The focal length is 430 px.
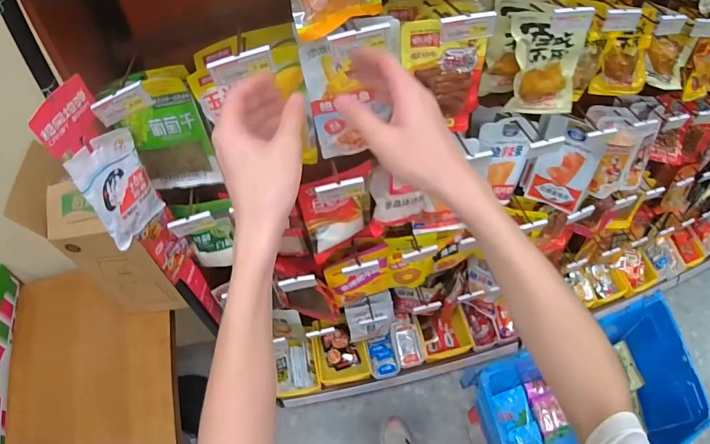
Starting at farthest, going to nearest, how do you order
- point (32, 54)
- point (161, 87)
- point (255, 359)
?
point (161, 87)
point (32, 54)
point (255, 359)

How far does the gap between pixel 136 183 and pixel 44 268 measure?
79.9cm

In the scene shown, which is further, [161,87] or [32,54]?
[161,87]

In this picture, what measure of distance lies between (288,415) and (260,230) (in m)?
1.356

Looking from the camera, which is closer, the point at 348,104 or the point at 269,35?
the point at 348,104

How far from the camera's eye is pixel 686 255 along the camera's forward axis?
1.434 meters

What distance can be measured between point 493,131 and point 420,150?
1.879ft

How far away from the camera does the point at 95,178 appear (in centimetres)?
52.5

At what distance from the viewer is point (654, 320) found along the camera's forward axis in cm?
91.5

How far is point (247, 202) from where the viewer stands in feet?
1.075

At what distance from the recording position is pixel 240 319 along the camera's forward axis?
1.083ft

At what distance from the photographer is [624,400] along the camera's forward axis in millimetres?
300

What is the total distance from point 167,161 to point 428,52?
18.47 inches

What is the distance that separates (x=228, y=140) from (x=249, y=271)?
10.7 centimetres

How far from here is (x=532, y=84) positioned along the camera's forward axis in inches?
25.91

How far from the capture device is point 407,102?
1.120 feet

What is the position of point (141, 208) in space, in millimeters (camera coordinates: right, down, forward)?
(-333, -22, 603)

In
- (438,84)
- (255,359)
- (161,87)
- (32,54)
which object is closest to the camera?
(255,359)

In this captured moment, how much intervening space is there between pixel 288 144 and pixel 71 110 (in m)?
0.365

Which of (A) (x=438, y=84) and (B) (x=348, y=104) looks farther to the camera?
(A) (x=438, y=84)

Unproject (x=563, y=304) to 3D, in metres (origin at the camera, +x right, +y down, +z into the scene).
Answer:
(0.172, 0.067, 0.313)

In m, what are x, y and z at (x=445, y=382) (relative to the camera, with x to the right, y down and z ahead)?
(0.353, 0.608, 1.516)

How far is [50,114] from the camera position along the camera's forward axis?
0.435 metres
